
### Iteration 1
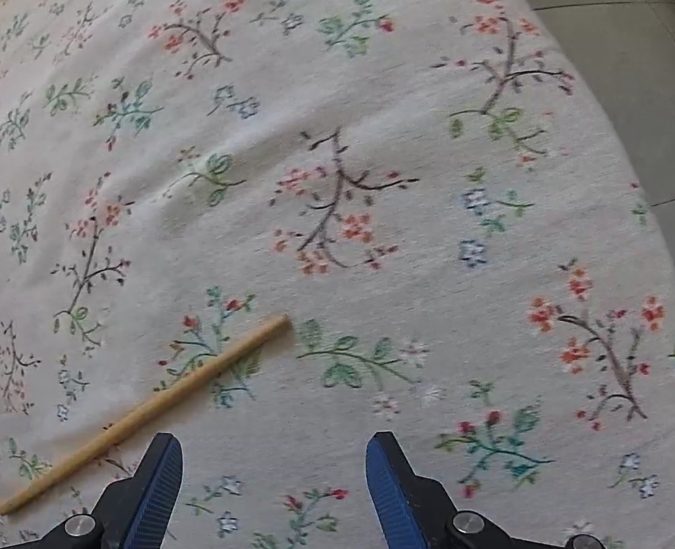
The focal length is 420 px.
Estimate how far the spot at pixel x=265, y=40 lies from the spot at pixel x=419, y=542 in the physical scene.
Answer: 188mm
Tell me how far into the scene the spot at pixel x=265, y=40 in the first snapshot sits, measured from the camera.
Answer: 164mm

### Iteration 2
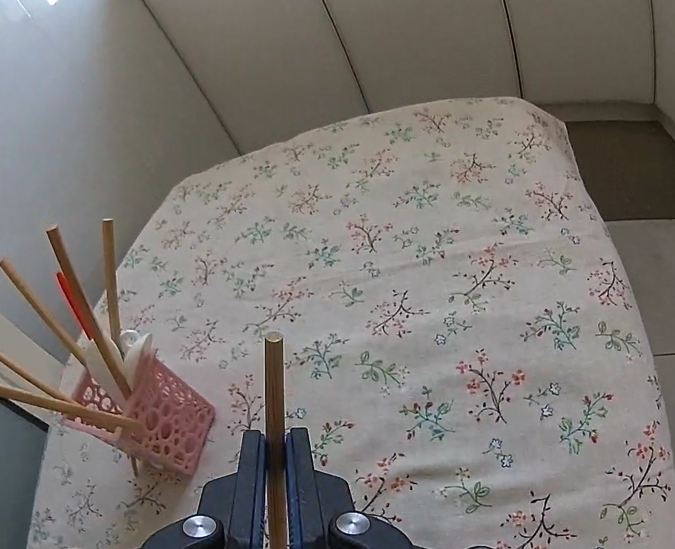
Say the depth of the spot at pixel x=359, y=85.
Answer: 992mm
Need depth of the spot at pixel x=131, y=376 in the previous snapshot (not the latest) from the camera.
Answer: 164mm
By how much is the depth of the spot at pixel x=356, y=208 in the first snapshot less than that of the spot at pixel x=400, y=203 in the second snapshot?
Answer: 315mm
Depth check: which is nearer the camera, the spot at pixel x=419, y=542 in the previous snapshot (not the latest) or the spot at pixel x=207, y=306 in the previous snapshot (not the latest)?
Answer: the spot at pixel x=419, y=542 in the previous snapshot (not the latest)
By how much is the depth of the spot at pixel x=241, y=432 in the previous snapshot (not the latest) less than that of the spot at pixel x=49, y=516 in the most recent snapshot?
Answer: 163mm
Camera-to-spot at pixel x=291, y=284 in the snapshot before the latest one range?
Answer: 152mm
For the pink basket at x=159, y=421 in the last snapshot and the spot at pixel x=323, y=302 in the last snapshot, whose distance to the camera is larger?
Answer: the spot at pixel x=323, y=302 in the last snapshot
